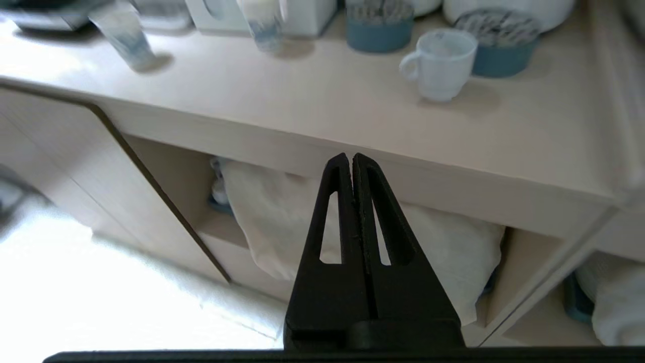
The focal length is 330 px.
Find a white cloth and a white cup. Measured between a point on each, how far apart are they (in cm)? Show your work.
White cloth: at (272, 195), depth ≈ 83.6 cm
White cup: at (437, 66), depth ≈ 41.0 cm
Gap in the image plane ≈ 32.6 cm
Depth gap = 83.6 − 41.0 = 42.6 cm
Straight-line distance = √(gap in the image plane² + depth gap²) = √(32.6² + 42.6²) = 53.6 cm
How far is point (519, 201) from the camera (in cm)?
38.9
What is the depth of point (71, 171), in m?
0.937
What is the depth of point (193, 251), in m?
1.082
